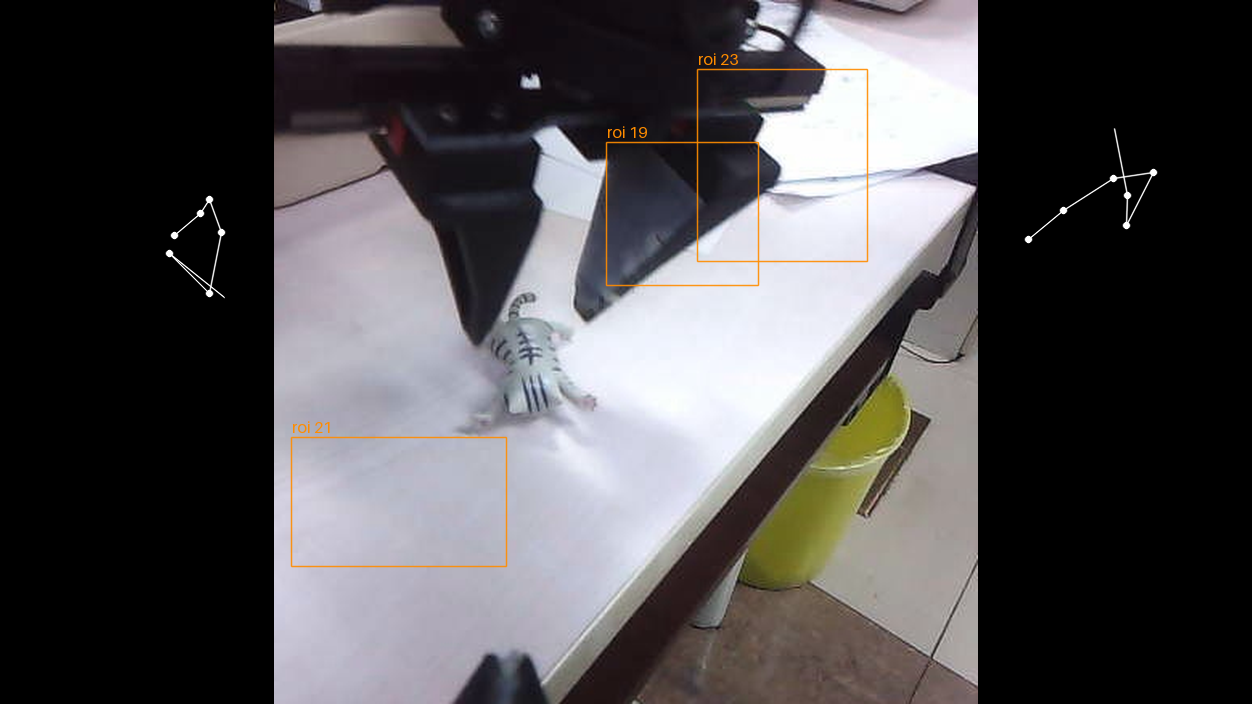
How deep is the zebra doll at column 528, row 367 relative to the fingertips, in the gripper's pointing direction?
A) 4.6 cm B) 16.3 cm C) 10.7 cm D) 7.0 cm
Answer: B) 16.3 cm
